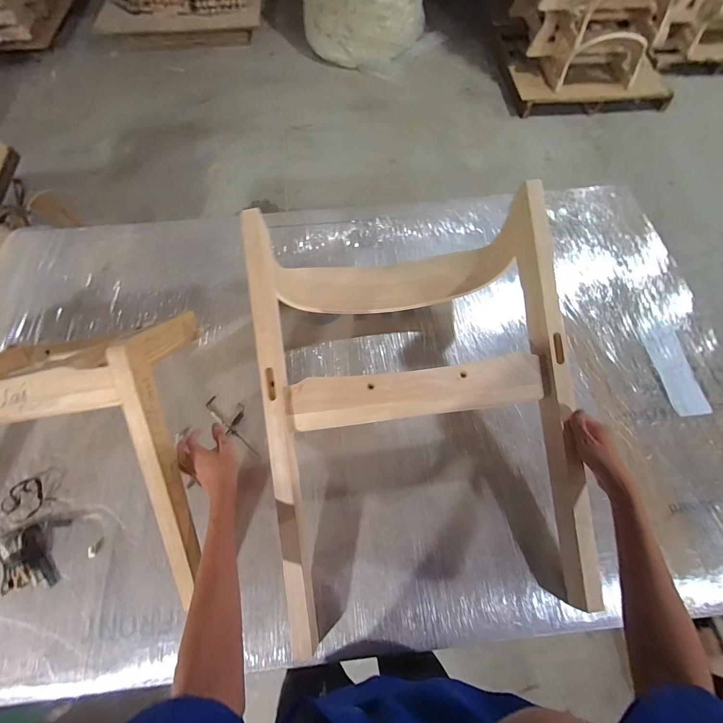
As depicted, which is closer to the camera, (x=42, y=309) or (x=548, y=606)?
(x=548, y=606)

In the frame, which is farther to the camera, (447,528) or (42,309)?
(42,309)

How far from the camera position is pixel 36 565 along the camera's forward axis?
59.6cm

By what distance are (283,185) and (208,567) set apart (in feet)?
7.344

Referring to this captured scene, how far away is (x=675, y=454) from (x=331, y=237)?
3.051 feet

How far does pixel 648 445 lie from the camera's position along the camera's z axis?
0.669 meters

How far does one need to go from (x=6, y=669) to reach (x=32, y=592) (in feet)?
0.365

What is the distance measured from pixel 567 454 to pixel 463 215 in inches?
27.78

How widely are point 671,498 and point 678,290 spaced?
0.524 meters

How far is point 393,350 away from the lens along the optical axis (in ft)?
2.481

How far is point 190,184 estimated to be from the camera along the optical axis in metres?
2.085

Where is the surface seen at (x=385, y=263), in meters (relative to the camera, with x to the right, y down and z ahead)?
(0.063, -0.259, 0.858)

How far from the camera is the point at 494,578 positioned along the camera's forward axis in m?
0.589

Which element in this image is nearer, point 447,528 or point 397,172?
point 447,528

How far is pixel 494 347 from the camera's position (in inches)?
29.62

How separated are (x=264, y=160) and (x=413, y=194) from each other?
42.51 inches

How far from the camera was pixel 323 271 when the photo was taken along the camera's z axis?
0.795 metres

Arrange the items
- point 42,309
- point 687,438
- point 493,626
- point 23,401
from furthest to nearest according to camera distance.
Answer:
point 42,309 → point 687,438 → point 493,626 → point 23,401

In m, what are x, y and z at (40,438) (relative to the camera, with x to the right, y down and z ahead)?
(-0.684, 0.165, 0.696)

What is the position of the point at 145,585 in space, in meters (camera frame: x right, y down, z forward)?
(-0.389, 0.405, 0.589)

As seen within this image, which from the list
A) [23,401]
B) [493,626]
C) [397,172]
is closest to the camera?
[23,401]

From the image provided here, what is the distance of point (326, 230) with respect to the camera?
0.920 metres

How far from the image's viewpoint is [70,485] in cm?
66.2
